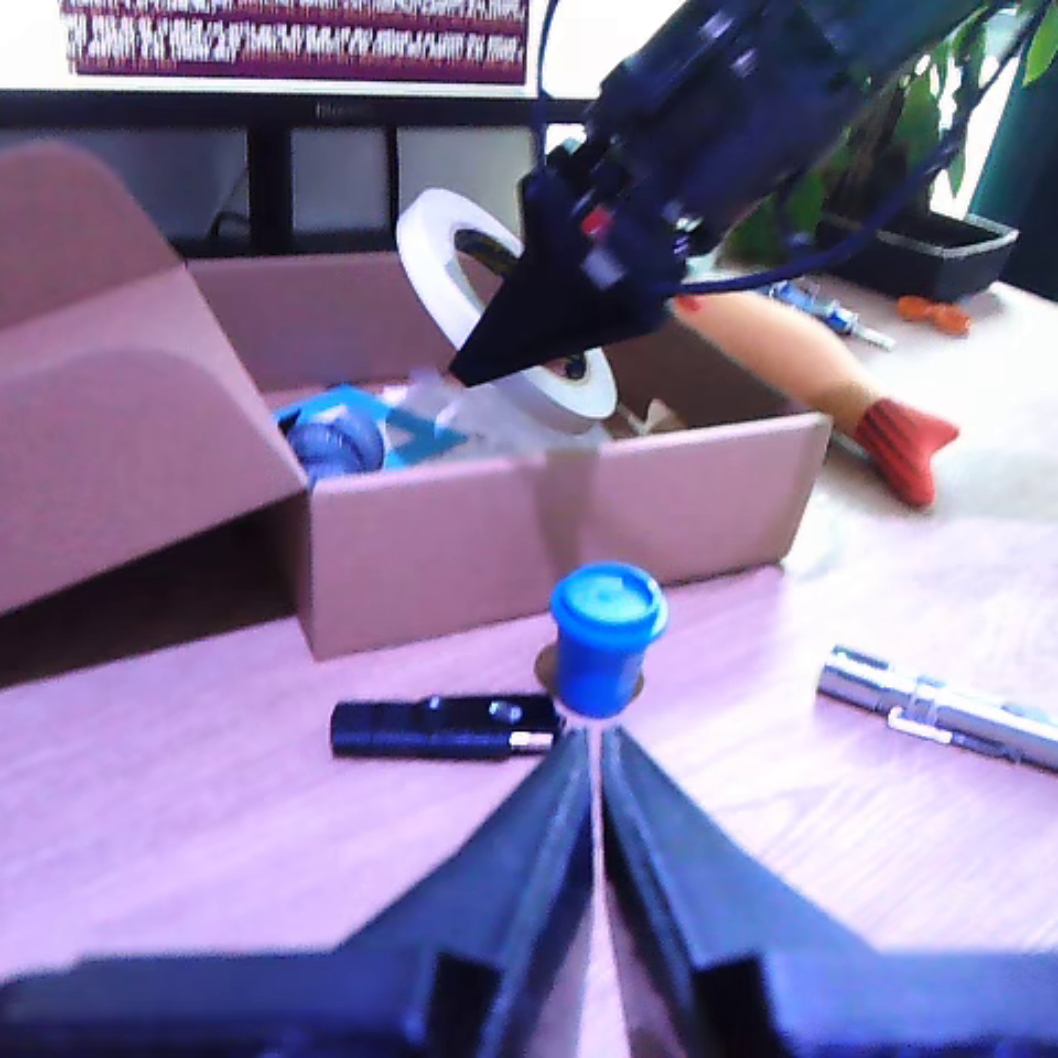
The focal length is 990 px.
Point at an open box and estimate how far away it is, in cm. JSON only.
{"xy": [569, 532], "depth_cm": 35.2}
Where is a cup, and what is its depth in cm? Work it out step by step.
Position in the image: (607, 635)
Edge pixels: (558, 641), (655, 641)
Size in pixels = 655 − 558 = 97 px
Real size ≈ 3.0 cm
Distance = focal length × real size / size in pixels = 990 × 3.0 / 97 = 30.6 cm
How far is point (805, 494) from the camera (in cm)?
40.2
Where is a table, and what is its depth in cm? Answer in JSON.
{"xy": [175, 838], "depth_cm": 26.8}
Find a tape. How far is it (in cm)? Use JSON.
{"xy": [437, 256], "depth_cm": 36.2}
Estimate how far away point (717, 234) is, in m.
0.32
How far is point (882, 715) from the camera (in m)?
0.35
